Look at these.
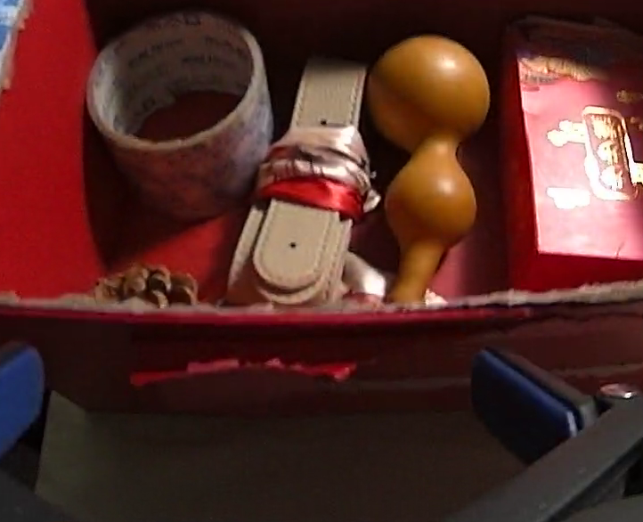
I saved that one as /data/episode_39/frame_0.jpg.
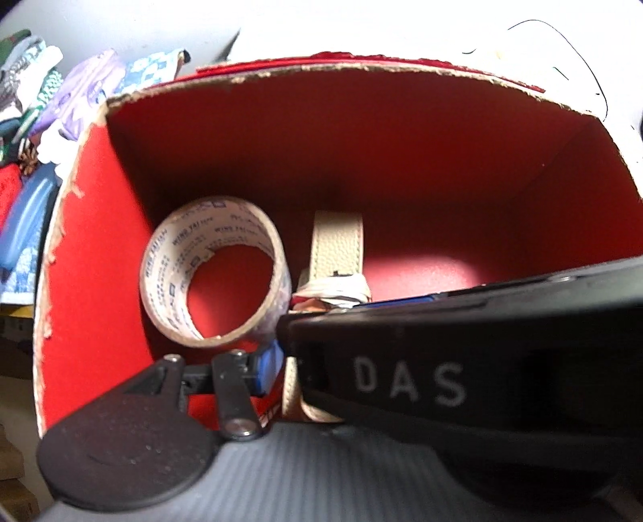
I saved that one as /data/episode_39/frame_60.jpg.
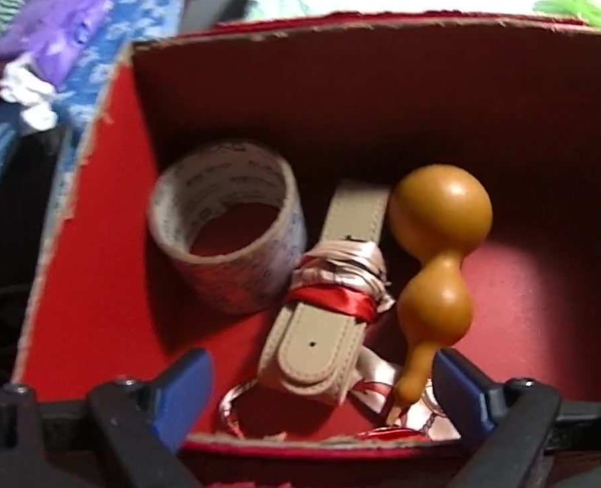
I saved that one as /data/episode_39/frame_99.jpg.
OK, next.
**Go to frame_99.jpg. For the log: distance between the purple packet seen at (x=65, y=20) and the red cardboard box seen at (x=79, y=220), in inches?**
14.9 inches

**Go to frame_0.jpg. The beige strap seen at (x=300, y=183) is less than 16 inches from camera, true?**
yes

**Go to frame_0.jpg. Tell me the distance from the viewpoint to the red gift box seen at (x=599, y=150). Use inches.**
10.7 inches

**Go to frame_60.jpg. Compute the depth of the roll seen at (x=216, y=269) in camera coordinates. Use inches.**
7.9 inches

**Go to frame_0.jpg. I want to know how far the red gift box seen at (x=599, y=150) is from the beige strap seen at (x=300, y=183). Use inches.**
5.2 inches

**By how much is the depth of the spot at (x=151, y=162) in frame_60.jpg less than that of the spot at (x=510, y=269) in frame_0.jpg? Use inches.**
6.0 inches

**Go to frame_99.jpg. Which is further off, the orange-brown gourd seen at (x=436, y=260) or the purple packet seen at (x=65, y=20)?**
the purple packet

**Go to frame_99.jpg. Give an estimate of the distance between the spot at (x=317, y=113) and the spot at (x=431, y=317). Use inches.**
4.9 inches

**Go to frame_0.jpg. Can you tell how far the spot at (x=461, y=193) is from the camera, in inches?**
10.9 inches

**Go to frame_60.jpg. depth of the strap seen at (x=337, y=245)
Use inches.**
6.8 inches

